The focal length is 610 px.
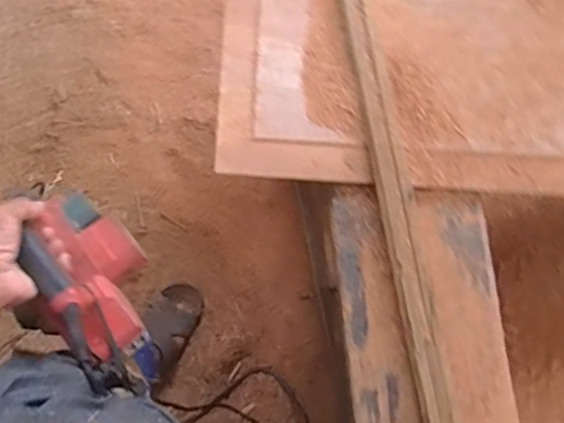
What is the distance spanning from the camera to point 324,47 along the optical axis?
72.6cm

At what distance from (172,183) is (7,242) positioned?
0.83 m

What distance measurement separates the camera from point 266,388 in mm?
1299

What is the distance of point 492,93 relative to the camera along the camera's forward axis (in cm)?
73.7

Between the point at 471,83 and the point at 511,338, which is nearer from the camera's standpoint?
the point at 471,83

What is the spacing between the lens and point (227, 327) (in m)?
1.35

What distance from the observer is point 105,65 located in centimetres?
152.0

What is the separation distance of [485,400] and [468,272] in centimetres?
13.7

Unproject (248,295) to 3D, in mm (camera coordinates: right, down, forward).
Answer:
(-79, 187, 1356)

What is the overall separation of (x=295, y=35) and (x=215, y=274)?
2.463 ft

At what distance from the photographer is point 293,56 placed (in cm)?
72.4

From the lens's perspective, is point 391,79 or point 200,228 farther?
point 200,228

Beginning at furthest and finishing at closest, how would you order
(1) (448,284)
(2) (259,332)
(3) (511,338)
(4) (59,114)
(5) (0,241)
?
(4) (59,114) > (2) (259,332) > (3) (511,338) > (1) (448,284) > (5) (0,241)

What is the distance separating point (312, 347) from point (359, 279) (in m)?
0.63

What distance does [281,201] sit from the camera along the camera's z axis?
1.38 m

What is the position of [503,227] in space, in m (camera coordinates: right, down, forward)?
(0.367, 0.025, 1.040)

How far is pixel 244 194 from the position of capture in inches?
54.55

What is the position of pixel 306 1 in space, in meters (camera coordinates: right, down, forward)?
(0.029, -0.260, 0.742)

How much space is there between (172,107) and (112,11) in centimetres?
33.8

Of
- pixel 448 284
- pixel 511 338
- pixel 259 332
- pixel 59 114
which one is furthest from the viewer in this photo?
pixel 59 114

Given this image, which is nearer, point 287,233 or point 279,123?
point 279,123

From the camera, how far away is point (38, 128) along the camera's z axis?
1452mm

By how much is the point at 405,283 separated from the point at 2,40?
4.319 feet
